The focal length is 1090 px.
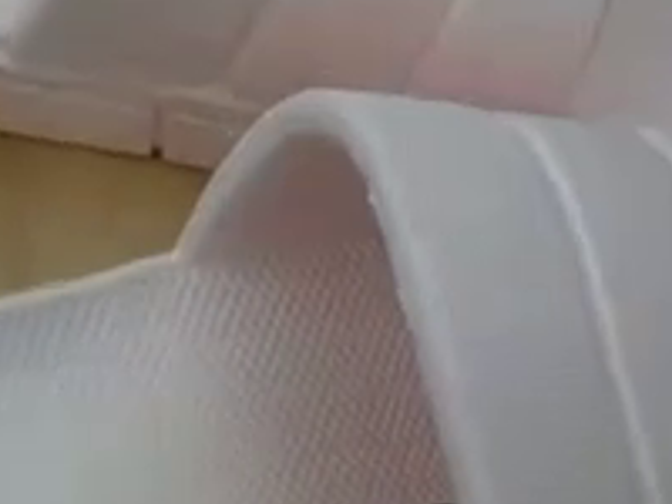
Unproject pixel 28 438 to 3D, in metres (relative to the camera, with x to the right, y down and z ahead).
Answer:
(-0.040, 0.025, 0.150)

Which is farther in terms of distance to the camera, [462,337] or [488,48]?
[488,48]

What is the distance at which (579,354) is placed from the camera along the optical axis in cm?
10.2

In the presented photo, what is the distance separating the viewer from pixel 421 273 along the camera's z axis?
0.327 feet

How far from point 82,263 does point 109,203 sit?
0.036ft

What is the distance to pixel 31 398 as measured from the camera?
0.501 feet

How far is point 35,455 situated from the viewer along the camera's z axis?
150 millimetres

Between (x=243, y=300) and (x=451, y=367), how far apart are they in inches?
2.48

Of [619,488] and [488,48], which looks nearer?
[619,488]

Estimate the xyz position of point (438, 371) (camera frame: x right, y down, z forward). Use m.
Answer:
(0.009, 0.011, 0.097)

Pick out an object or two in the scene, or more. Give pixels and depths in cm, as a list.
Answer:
- strap (579, 290): 10.5 cm

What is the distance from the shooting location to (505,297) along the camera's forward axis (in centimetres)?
10.1

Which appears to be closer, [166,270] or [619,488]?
[619,488]

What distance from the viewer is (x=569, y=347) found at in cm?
10.2

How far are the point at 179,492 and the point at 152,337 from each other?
0.022 metres

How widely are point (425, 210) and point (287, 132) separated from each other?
1.05 inches

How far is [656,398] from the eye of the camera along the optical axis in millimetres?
103

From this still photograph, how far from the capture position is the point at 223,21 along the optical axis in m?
0.150
